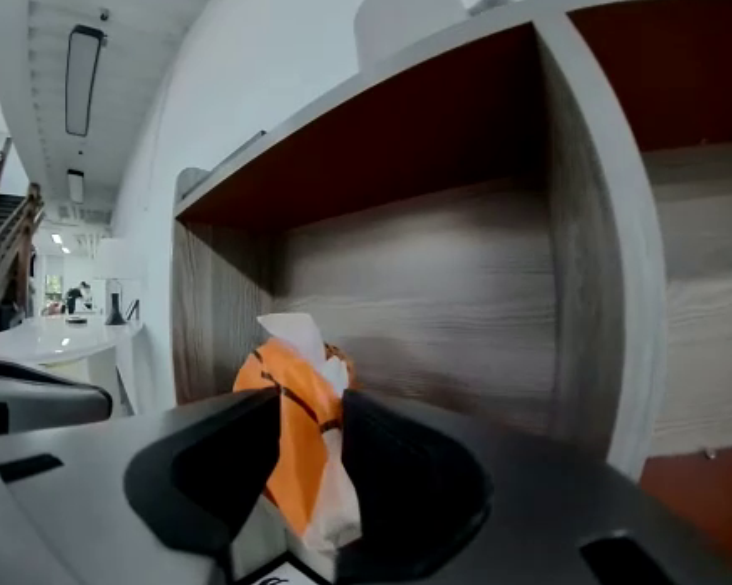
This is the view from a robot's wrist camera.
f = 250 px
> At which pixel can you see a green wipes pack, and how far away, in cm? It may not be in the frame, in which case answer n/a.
n/a
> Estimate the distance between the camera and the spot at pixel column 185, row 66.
71.4 centimetres
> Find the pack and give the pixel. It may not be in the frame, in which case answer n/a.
column 298, row 424
